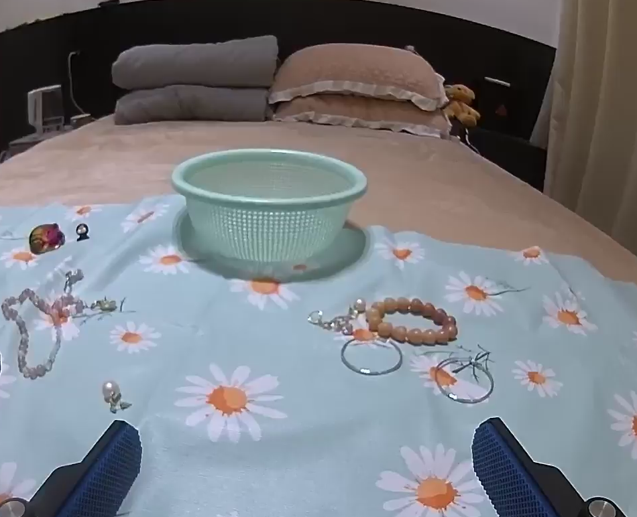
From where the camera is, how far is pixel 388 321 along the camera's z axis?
341mm

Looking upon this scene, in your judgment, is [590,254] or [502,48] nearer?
[590,254]

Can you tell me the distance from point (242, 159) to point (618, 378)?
477 mm

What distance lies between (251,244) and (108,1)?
6.645 ft

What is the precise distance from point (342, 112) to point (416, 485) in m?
1.482

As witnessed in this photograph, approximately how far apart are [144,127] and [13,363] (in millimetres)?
1241

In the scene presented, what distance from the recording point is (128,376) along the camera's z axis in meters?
0.237

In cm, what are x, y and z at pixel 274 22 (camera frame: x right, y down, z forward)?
(-18.8, -110.3, 168.0)

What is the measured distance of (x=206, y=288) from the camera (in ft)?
1.164

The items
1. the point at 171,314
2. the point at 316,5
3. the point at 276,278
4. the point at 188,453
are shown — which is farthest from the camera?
the point at 316,5

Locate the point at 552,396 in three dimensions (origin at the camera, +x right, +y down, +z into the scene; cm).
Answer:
(17.1, 9.4, 25.1)

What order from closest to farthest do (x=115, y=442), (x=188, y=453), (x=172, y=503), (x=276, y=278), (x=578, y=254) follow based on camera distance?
1. (x=115, y=442)
2. (x=172, y=503)
3. (x=188, y=453)
4. (x=276, y=278)
5. (x=578, y=254)

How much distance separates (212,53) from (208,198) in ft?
4.208

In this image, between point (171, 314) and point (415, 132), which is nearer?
point (171, 314)

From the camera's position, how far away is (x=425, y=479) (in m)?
0.193

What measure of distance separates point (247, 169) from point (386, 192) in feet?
0.825

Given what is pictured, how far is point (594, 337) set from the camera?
323 millimetres

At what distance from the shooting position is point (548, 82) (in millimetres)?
1783

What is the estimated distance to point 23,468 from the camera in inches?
6.43

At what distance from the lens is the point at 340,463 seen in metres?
0.201

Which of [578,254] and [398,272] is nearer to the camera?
[398,272]

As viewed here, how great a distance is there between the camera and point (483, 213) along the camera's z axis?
629mm

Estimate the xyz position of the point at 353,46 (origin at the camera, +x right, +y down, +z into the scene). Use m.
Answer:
(0.150, -0.879, 1.538)
